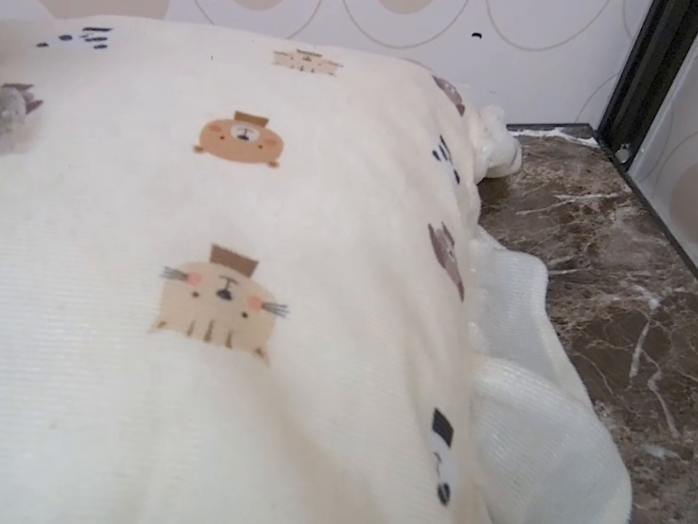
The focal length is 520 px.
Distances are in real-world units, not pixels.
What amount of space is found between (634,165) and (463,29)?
7.79 inches

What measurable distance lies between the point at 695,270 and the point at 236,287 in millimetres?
396

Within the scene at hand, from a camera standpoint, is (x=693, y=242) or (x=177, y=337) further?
(x=693, y=242)

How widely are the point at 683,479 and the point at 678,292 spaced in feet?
0.403

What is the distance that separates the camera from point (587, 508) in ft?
0.677

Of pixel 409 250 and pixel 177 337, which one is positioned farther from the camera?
pixel 409 250

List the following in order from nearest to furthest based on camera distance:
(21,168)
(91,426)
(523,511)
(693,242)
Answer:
(91,426), (21,168), (523,511), (693,242)

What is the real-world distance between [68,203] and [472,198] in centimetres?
18.8

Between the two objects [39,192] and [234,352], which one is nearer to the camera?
[234,352]

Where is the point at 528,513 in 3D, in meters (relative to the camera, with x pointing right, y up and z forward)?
(0.072, -0.094, 0.198)

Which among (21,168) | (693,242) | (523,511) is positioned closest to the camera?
(21,168)

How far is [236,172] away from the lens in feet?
0.517

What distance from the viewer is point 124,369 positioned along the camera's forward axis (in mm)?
109

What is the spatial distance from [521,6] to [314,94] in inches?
11.46

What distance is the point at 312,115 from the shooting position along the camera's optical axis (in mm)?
195

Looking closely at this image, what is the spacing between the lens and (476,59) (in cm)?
44.8

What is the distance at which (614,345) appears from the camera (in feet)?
0.935

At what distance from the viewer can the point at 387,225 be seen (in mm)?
169

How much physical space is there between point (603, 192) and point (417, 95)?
0.204 meters

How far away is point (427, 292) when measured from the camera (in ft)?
0.546

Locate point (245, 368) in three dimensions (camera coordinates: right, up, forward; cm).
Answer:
(-2.3, -2.3, 11.5)

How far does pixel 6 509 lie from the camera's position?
3.73 inches

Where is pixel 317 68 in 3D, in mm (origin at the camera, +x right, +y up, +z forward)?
(-14, 75, 231)
